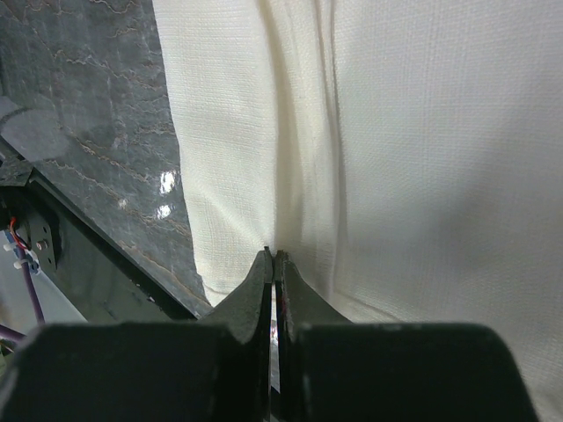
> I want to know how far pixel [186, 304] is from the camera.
about 9.1 in
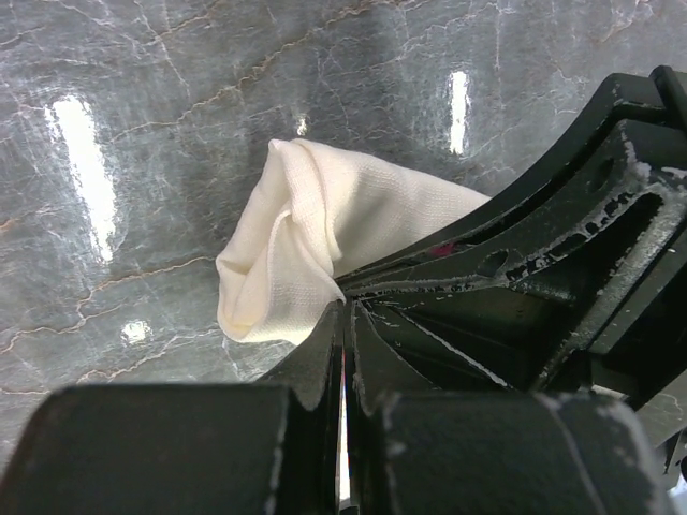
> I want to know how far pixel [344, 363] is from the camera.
about 3.8 in
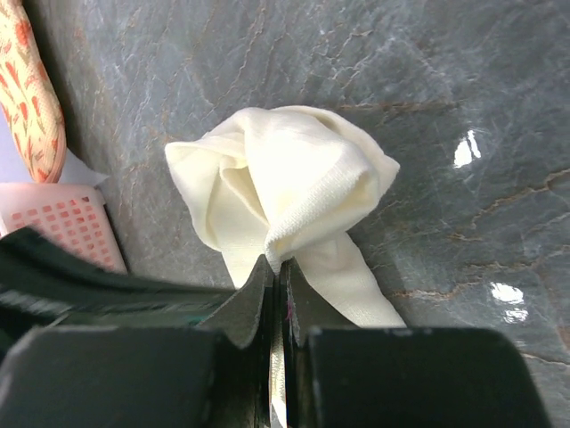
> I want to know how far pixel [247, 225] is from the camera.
about 8.0 in
